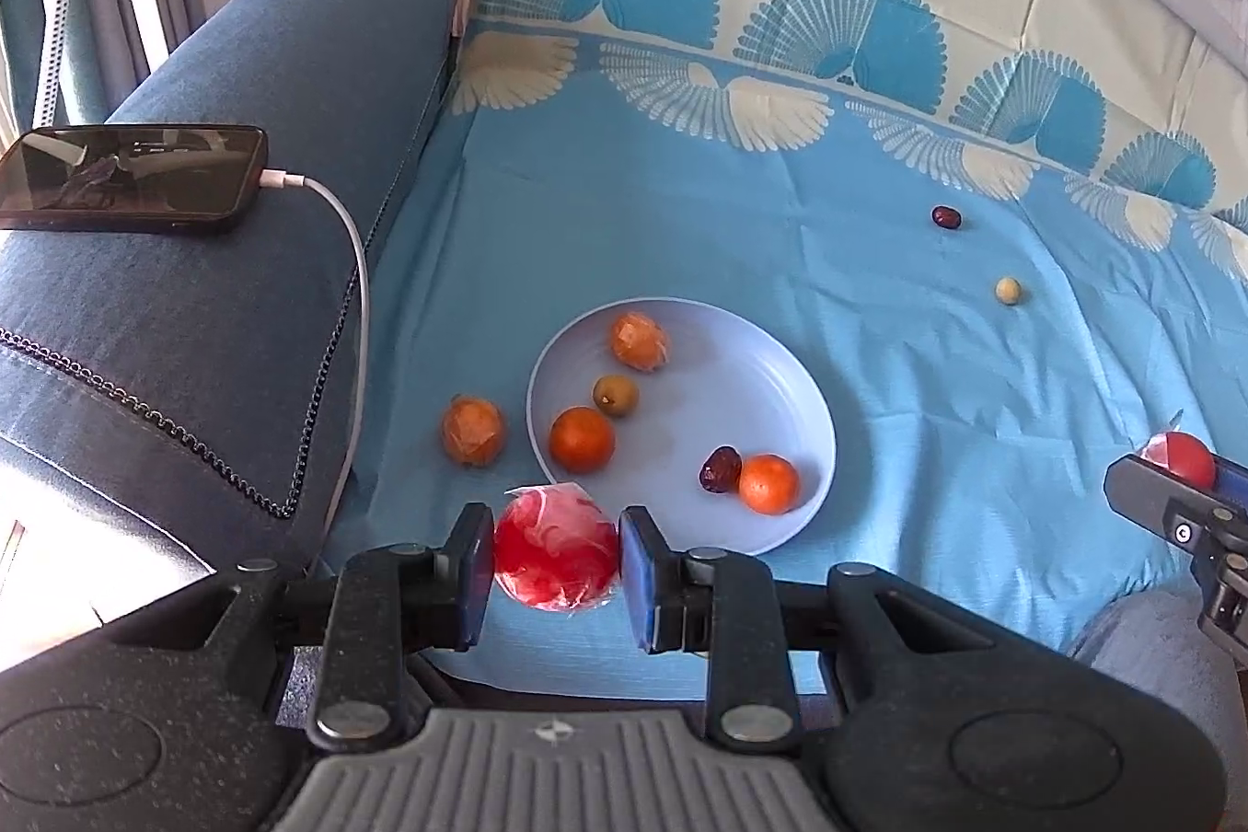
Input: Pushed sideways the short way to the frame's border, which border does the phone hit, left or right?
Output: Left.
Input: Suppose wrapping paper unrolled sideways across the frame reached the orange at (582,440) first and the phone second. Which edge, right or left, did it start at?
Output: Right.
